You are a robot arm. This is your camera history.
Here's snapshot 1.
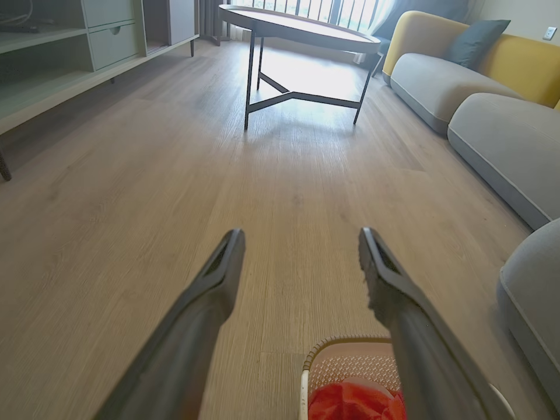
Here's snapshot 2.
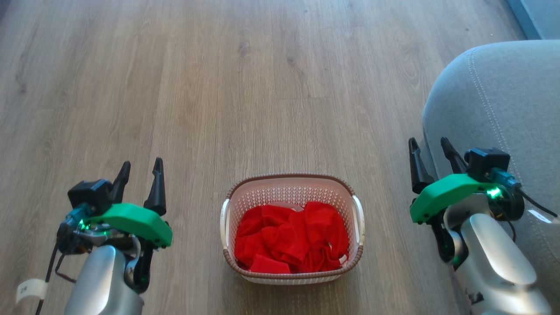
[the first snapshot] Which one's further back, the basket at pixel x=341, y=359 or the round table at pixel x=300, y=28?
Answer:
round table
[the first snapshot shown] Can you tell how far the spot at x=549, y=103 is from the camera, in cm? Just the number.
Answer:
151.8
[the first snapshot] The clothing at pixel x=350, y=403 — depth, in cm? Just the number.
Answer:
44.3
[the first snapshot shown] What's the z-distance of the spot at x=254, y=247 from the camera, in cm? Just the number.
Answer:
80.9
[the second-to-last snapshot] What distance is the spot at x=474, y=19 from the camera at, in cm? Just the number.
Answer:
268.3
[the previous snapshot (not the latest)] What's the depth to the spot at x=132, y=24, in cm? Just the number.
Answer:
135.3
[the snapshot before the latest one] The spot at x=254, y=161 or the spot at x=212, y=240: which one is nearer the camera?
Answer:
spot at x=212, y=240
